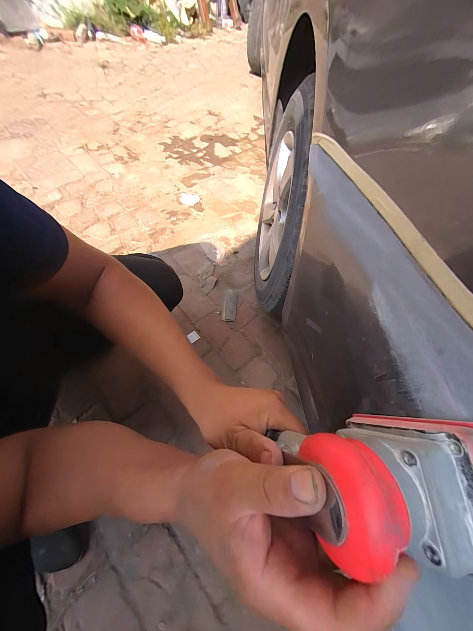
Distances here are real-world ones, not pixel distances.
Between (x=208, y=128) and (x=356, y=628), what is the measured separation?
7.231 ft

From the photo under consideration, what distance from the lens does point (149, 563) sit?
523mm

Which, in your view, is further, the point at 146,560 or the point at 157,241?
the point at 157,241

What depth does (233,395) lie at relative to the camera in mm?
250

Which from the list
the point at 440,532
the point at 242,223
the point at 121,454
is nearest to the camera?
the point at 440,532

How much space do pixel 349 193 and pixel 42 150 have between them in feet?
5.777

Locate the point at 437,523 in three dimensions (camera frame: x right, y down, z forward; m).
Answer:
(0.106, 0.110, 0.119)

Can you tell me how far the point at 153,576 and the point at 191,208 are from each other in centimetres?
135.3

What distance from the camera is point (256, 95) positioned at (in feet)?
6.759

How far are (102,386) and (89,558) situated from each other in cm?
39.0

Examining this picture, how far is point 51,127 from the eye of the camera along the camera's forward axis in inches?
54.34

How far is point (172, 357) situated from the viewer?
0.951 feet

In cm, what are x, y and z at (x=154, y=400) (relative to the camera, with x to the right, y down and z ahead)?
(-25.8, 26.7, 70.9)

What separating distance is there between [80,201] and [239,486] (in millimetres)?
1415

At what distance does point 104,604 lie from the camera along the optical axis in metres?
0.485

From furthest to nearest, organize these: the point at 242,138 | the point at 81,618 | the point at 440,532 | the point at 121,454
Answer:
1. the point at 242,138
2. the point at 81,618
3. the point at 121,454
4. the point at 440,532

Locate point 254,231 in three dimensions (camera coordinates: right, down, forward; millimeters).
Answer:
(92, -421, 1126)

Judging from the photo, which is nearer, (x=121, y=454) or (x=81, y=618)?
(x=121, y=454)

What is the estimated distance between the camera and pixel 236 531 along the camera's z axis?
0.480 ft

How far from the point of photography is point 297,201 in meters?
0.451

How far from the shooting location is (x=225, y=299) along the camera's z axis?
887 millimetres

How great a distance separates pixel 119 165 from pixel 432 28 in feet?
4.587

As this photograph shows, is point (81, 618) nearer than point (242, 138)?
Yes
